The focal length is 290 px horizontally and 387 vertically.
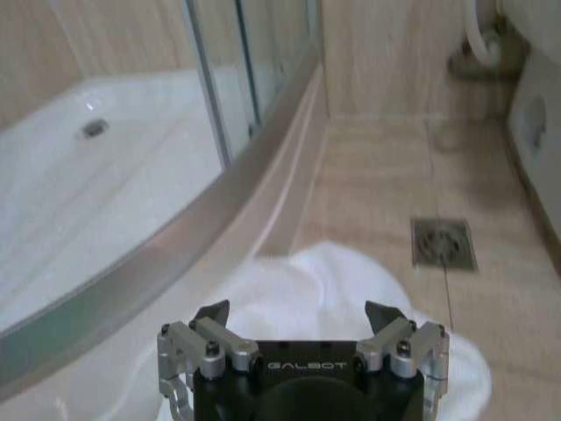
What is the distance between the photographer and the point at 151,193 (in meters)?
0.58

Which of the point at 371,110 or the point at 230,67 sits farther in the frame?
the point at 371,110

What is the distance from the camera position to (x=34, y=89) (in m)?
0.85

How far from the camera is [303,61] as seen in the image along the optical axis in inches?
25.56

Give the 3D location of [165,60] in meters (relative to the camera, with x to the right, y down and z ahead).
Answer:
(-0.332, -0.325, 0.797)

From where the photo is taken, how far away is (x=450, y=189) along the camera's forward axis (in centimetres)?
60.7

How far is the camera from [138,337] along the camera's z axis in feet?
1.20

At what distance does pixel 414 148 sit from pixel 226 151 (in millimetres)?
497

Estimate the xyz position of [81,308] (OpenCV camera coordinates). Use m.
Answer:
(-0.211, 0.073, 0.295)

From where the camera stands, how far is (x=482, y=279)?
477 mm

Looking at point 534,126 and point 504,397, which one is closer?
point 504,397

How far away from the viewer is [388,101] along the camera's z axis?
2.363ft

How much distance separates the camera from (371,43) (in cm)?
65.6

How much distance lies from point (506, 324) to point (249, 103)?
0.47 m

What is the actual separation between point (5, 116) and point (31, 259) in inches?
19.44

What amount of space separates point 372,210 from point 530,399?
33.4 centimetres

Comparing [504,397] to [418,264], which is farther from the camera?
[418,264]

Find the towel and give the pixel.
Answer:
(330, 282)
